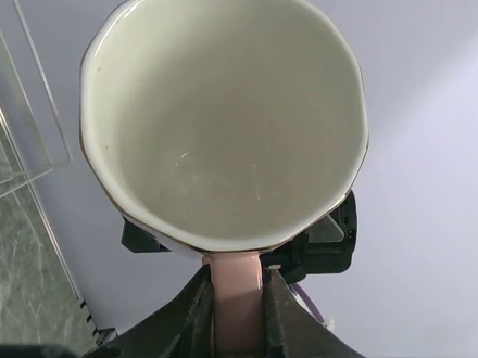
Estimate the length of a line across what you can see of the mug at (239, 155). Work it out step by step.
Real span ≈ 7.8 cm
Edge pixels: (133, 222), (360, 80)
Span in pixels = √((360 − 133)² + (222 − 80)²) = 268 px
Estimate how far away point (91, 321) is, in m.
0.766
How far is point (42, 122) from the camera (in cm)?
66.4
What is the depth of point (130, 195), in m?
0.116
